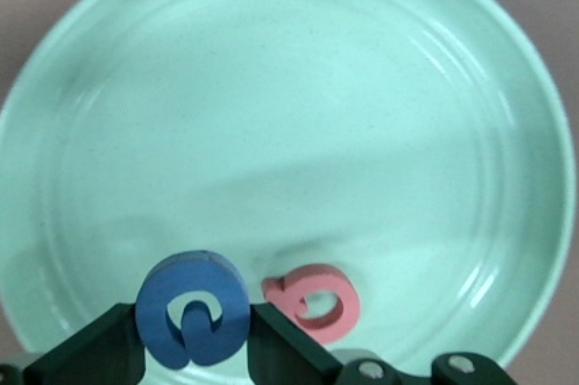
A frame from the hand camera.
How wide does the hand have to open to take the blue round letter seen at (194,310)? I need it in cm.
3 cm
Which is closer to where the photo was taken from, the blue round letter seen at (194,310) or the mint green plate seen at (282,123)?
the blue round letter
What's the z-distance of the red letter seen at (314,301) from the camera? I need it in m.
0.21 m
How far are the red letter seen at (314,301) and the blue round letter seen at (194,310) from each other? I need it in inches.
3 in
